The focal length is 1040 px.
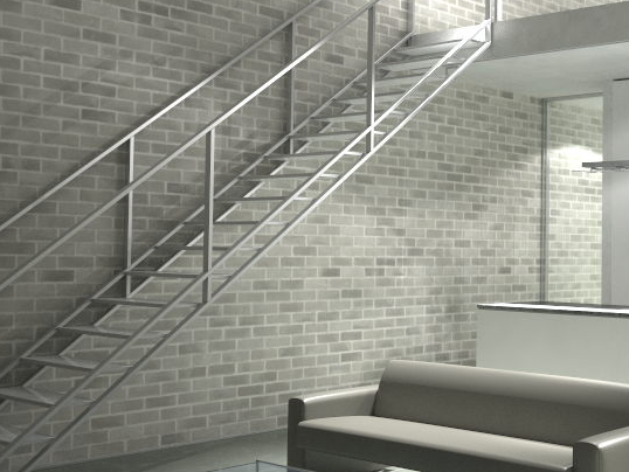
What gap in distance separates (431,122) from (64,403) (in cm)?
473

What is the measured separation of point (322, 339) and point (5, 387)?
8.80 feet

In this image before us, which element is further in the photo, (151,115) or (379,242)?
(379,242)

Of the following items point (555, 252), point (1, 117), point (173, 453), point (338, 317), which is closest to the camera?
point (1, 117)

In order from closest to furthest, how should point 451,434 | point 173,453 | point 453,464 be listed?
point 453,464 → point 451,434 → point 173,453

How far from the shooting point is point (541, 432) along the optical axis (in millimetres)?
5543

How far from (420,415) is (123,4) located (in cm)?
338

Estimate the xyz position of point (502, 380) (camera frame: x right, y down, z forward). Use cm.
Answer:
(107, 82, 585)

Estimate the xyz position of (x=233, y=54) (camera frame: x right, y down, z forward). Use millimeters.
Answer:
(-597, -1349, 7759)

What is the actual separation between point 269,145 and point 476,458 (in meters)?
3.63

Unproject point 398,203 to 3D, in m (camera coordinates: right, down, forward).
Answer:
(0.73, -0.28, 9.05)

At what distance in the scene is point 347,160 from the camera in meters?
8.61

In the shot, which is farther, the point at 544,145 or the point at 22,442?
the point at 544,145

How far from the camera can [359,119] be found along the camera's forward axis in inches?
321

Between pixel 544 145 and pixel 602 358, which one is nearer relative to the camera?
pixel 602 358

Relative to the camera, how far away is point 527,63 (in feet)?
28.4

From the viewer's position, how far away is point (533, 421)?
220 inches

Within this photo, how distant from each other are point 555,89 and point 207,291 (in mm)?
4995

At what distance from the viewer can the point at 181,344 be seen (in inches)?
294

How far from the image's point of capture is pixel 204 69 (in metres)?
7.58

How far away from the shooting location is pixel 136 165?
719cm

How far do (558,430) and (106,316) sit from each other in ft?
10.1

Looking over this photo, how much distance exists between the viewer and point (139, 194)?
7.21 metres
